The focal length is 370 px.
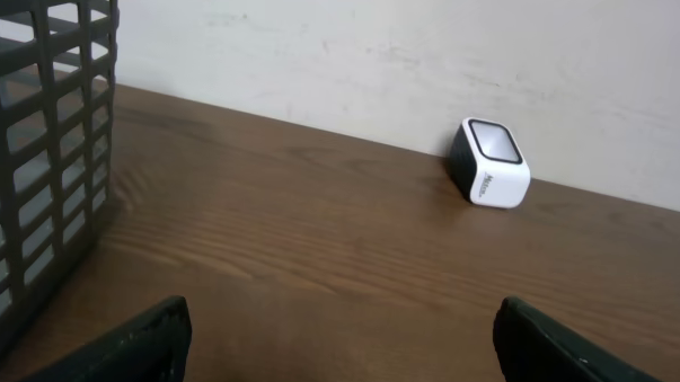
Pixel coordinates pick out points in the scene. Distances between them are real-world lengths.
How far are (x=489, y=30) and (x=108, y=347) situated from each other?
603mm

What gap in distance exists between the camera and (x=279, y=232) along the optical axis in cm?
37.0

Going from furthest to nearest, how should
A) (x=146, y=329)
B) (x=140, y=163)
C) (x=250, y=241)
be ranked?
(x=140, y=163), (x=250, y=241), (x=146, y=329)

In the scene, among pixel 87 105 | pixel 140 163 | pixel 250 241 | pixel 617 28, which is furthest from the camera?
pixel 617 28

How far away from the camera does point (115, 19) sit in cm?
23.3

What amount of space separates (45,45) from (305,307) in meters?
0.237

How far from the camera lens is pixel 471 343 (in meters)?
0.315

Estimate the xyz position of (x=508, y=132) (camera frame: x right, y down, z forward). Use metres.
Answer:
(0.253, -0.088, 0.549)

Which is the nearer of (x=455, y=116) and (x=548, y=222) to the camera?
(x=548, y=222)

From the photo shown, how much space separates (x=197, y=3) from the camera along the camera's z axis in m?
0.518

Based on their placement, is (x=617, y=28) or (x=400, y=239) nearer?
(x=400, y=239)

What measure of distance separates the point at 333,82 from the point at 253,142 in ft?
0.541

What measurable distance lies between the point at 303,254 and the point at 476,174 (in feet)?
0.881

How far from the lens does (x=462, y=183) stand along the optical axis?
535 mm

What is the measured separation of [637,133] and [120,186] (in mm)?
792

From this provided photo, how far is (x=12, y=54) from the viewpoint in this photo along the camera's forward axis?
151 mm

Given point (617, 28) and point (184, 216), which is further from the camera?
point (617, 28)

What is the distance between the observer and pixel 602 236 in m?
0.548

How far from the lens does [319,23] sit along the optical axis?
0.533 metres

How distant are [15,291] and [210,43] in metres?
0.441

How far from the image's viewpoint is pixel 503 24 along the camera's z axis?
21.03 inches

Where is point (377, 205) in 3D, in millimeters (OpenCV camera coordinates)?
(46, 18, 460)

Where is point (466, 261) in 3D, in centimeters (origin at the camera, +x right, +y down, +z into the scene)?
(14.1, 8.0, 41.1)
